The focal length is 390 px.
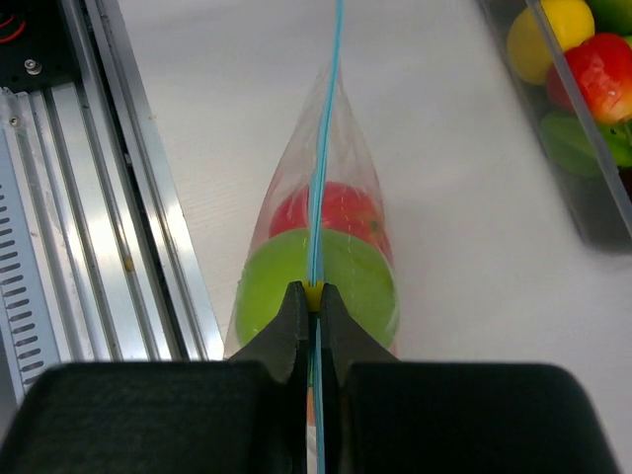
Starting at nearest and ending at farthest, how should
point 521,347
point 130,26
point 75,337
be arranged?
1. point 75,337
2. point 521,347
3. point 130,26

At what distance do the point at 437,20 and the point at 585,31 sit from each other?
0.456ft

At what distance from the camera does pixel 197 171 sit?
0.36 metres

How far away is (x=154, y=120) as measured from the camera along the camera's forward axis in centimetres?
36.8

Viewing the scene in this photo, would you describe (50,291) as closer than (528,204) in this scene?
Yes

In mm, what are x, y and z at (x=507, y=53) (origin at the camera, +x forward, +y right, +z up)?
(393, 192, 192)

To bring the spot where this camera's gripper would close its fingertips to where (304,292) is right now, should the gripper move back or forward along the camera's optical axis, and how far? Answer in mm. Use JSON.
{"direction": "back", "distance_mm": 19}

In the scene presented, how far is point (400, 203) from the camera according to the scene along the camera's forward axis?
1.216 ft

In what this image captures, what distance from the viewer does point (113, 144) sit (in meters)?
0.36

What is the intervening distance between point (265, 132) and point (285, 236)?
0.22 metres

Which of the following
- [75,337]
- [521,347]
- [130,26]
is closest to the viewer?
[75,337]

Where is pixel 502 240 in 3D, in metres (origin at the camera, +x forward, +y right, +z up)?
(0.371, 0.176, 0.001)

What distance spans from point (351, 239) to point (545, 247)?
11.36 inches

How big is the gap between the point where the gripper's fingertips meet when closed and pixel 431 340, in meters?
0.24

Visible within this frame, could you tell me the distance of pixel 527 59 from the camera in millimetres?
367

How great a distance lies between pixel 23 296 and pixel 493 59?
50.8cm

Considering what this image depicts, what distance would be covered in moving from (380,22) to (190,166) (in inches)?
9.80

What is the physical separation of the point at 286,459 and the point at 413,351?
0.30m

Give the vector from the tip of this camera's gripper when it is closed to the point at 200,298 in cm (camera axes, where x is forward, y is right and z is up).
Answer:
(19.6, -10.5, -3.2)

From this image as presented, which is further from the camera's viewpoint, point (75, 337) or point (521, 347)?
point (521, 347)

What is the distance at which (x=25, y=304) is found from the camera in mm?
330

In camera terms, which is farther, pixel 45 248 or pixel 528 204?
pixel 528 204

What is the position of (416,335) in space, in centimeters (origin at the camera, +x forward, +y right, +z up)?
(35.0, 8.7, -8.5)

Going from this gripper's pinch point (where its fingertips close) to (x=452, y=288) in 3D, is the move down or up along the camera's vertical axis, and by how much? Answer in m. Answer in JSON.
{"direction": "down", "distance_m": 0.025}

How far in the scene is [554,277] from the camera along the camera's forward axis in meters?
0.37

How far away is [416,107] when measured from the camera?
1.278 feet

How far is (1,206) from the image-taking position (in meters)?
0.34
